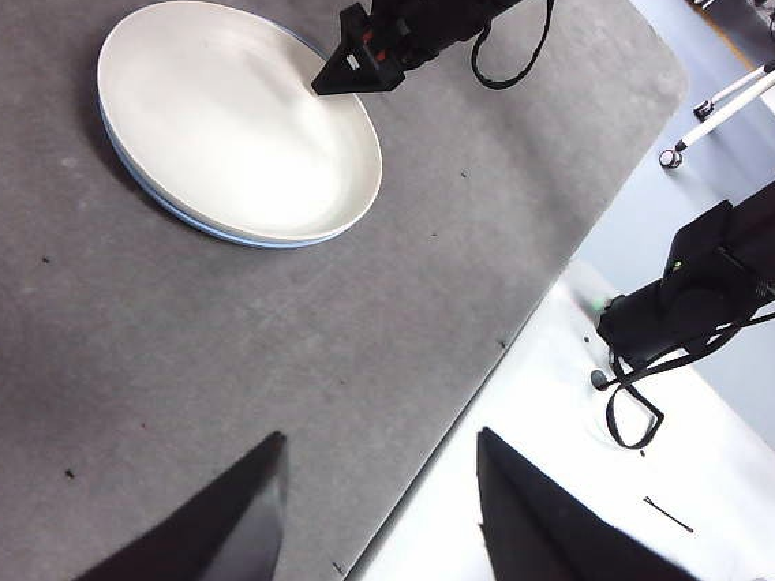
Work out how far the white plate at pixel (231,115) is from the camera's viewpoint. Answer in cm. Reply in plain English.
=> The z-distance from the camera to the white plate at pixel (231,115) is 46.0 centimeters.
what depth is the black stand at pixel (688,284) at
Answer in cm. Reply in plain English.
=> The distance from the camera to the black stand at pixel (688,284) is 46.1 centimeters.
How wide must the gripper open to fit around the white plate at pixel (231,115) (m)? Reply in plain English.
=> The real width of the white plate at pixel (231,115) is roughly 0.204 meters.
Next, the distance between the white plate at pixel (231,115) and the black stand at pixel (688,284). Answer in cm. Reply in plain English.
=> A straight line from the white plate at pixel (231,115) to the black stand at pixel (688,284) would be 36.1 centimeters long.
